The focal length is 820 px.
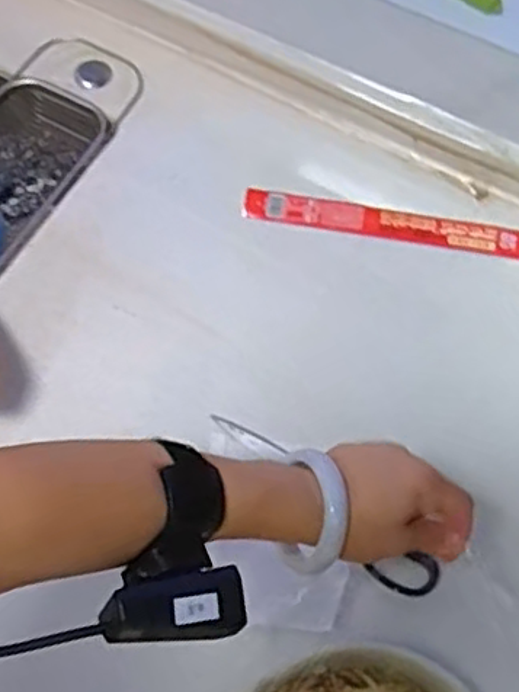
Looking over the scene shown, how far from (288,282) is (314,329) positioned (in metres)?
0.05

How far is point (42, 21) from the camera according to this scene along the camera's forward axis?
79.0 cm

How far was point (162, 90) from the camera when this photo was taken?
0.77m

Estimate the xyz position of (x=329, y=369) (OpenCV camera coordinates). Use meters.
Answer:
(0.059, 0.020, 0.707)

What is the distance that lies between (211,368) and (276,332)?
6.6 cm

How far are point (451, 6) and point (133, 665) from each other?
101.7 centimetres

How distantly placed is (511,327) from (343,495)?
0.30 meters

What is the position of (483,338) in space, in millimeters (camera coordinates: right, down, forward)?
(192, -8, 716)

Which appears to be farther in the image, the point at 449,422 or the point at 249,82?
the point at 249,82

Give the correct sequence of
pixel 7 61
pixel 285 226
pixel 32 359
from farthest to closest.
pixel 7 61
pixel 285 226
pixel 32 359

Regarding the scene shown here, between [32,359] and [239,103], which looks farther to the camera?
[239,103]

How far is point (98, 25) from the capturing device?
2.574 ft

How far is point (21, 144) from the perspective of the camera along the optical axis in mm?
763

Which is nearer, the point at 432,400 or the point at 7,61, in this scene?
the point at 432,400

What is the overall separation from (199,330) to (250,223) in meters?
0.11

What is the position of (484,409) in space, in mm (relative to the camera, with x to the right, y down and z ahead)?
(188, 52, 702)

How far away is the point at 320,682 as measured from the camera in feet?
1.81

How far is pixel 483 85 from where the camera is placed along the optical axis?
0.69 meters

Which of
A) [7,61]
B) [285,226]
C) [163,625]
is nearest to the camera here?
[163,625]

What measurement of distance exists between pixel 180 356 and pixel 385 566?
230mm

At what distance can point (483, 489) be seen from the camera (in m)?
0.68

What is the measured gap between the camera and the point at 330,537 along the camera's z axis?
47.5cm

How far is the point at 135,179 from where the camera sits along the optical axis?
735mm
